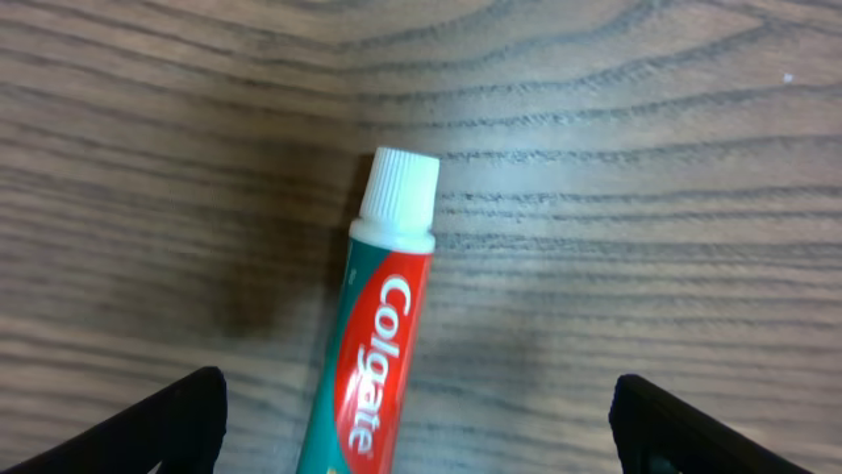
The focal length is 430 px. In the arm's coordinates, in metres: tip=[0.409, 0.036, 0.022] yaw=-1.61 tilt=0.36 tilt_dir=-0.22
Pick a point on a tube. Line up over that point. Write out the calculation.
Tube: at (355, 416)
Spot straight below the gripper: (416, 371)
Offset right in the picture: about -0.015 m
Offset up in the picture: about -0.009 m
Picture right, in the arm's axes = (cos(yaw), sin(yaw)) = (cos(-1.61), sin(-1.61)) = (-0.039, -0.999)
Picture up, in the arm's axes = (-sin(yaw), cos(yaw)) = (0.999, -0.039)
Move = offset right * picture right + offset up * picture up = -0.015 * (-0.039, -0.999) + (-0.009) * (0.999, -0.039) = (-0.008, 0.015) m
New position = tip + move = (0.409, 0.036) + (-0.008, 0.015) = (0.401, 0.051) m
Length of the move = sqrt((-0.008)^2 + 0.015^2) = 0.017 m
Lined up before the move (within 0.02 m)? 0.017 < 0.02, so yes
